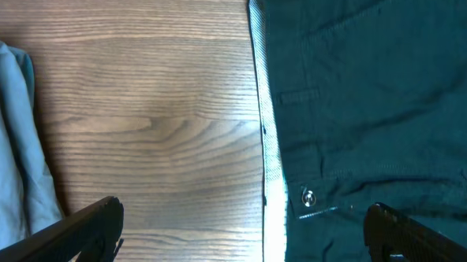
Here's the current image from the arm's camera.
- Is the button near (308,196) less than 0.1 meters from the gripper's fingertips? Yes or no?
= No.
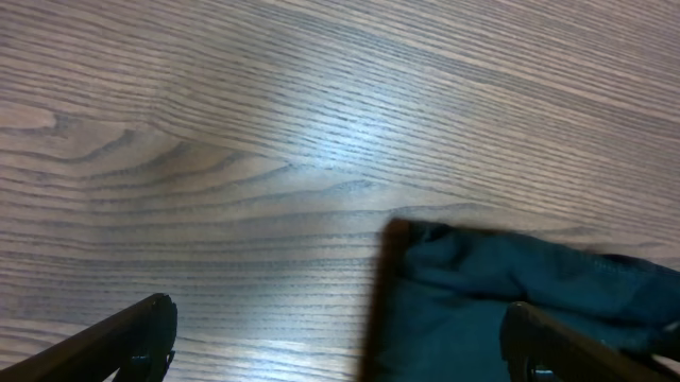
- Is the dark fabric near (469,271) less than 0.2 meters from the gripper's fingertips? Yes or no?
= Yes.
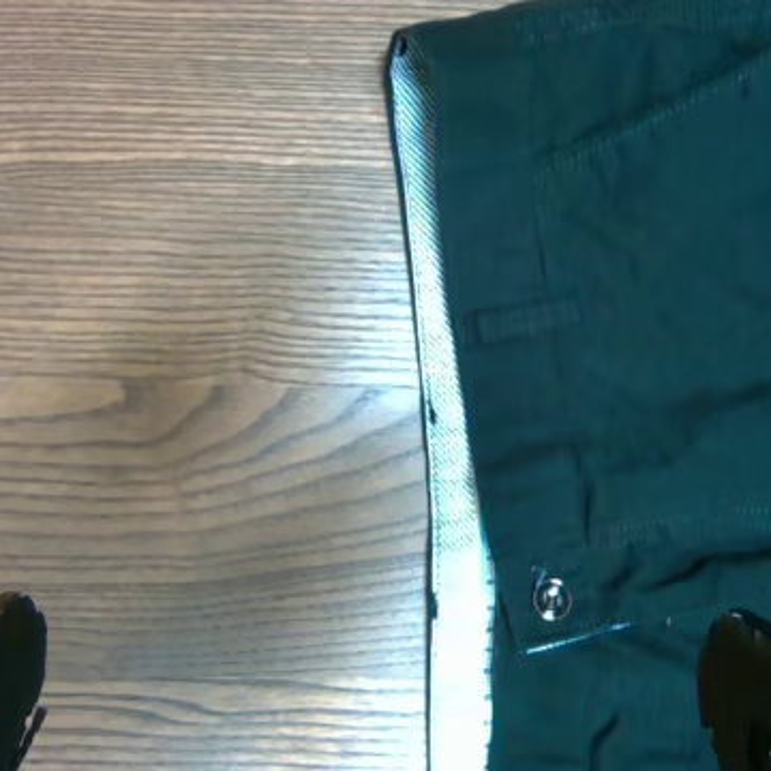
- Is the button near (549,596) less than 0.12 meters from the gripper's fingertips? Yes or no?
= No.
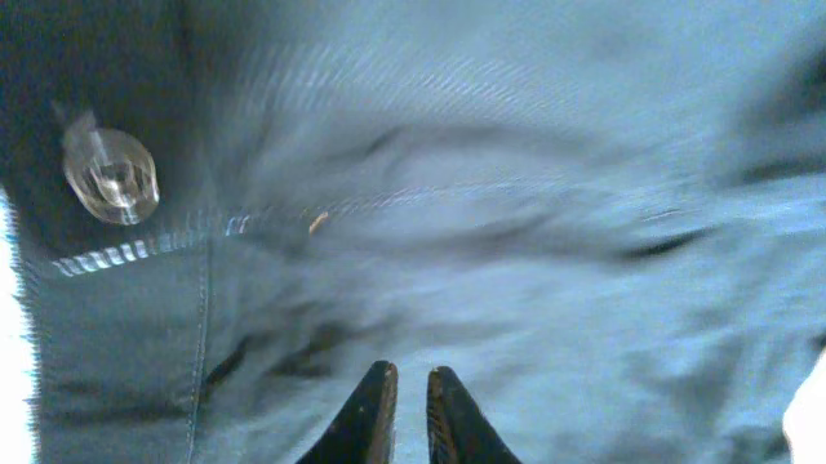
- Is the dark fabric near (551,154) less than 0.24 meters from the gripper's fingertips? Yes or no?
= Yes.
